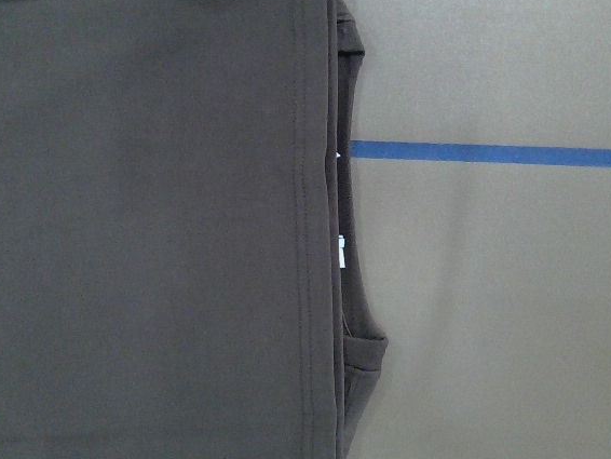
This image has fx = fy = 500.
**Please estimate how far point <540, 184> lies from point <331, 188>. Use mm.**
118 mm

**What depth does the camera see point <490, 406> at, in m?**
0.284 m

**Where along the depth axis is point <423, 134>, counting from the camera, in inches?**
11.3 in

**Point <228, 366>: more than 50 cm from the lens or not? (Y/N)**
N

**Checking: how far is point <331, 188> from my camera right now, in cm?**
28.8 cm

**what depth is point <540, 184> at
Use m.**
0.279 m

